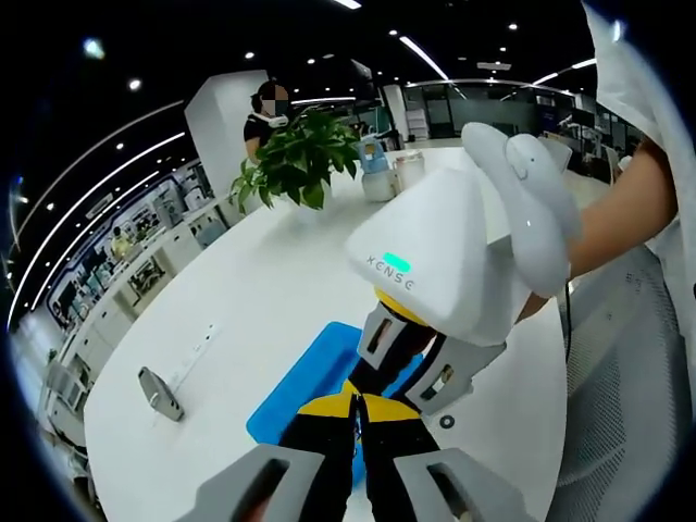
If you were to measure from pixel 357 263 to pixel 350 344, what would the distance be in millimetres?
215

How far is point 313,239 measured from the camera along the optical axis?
0.576m

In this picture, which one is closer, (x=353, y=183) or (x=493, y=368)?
(x=493, y=368)

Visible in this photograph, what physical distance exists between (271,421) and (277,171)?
1.766ft

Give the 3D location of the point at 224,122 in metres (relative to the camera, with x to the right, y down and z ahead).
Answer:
(-1.570, -1.835, 1.852)

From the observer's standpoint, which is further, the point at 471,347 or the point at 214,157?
the point at 214,157

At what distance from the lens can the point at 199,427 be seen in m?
0.228

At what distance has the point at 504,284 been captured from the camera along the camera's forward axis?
0.198 ft

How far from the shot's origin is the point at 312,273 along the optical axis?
0.457 meters

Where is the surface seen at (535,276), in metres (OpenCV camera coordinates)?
(0.046, -0.001, 0.046)

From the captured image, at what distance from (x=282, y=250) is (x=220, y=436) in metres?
0.467

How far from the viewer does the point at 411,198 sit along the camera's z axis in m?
0.067

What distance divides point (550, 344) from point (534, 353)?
31 mm

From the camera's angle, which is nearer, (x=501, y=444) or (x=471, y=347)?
(x=471, y=347)

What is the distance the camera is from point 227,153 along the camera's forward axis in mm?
2167

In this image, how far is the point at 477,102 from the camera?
3325 millimetres

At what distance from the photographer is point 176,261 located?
71.38 inches
